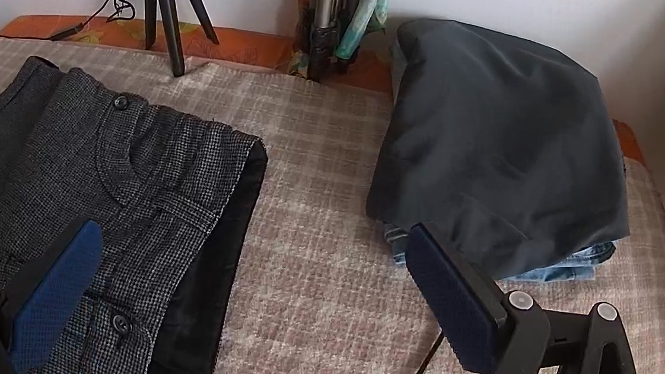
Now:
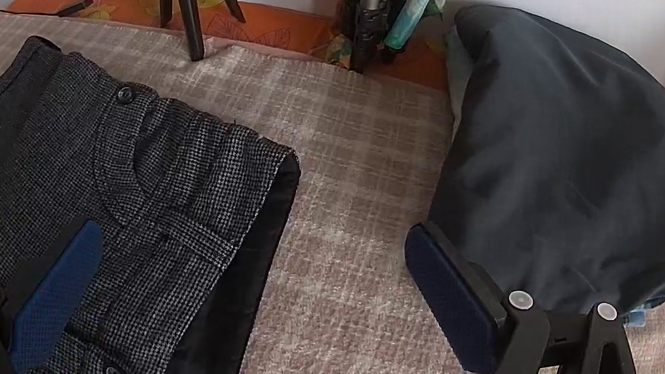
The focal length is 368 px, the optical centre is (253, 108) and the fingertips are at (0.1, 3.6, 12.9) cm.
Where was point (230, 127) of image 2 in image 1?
[209, 124]
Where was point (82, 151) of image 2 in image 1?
[85, 149]
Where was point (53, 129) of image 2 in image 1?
[60, 131]
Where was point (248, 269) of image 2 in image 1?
[228, 233]
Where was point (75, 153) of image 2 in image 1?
[79, 150]
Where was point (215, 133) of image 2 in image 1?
[197, 128]
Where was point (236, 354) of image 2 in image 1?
[221, 301]
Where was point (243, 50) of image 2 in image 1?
[218, 66]
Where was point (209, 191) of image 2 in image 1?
[194, 174]
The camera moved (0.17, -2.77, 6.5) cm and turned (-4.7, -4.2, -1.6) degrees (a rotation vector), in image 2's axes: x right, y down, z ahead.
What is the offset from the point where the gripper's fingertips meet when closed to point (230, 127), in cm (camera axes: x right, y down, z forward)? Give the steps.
Match in image 1: (209, 124)
Lens distortion: small
Corrected for the turn = (209, 124) rotated by (4.7, 4.2, 1.6) degrees = (236, 93)
Parallax in y = 93 - 127 = -34 px
Pixels from centre = 93 - 108 = -15 px
Depth = (focal length × move down - pixels from centre × move ahead) / parallax = (368 × (-2.77) - (-15) × 6.5) / (-34) = (-1019.36 - (-97.5)) / (-34) = -921.86 / (-34) = 27.1 cm
Right of the camera = (x - centre x) × depth / focal length = (230 - 253) × 27.1 / 368 = -1.7 cm
Down from the camera = (y - centre y) × depth / focal length = (127 - 108) × 27.1 / 368 = 1.4 cm
Offset = (right, down, depth) - fingertips = (-1.7, 1.4, 27.1) - (0.1, 3.6, 12.9) = (-1.8, -2.2, 14.2) cm
Is that point where the fingertips would close? no
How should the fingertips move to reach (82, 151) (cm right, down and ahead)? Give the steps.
Match in image 1: (85, 149)
Lens distortion: large, but it mostly cancels out here
Corrected for the turn = (85, 149) rotated by (4.7, 4.2, 1.6) degrees = (117, 114)
Parallax in y = 114 - 151 = -37 px
Pixels from centre = 114 - 108 = 6 px
Depth = (focal length × move down - pixels from centre × move ahead) / parallax = (368 × (-2.77) - 6 × 6.5) / (-37) = (-1019.36 - 39) / (-37) = -1058.36 / (-37) = 28.6 cm
Right of the camera ≈ -14.5 cm
Down from the camera ≈ 3.6 cm
Offset = (right, down, depth) - fingertips = (-14.5, 3.6, 28.6) - (0.1, 3.6, 12.9) = (-14.6, 0.0, 15.7) cm
Is that point where the fingertips would close? no
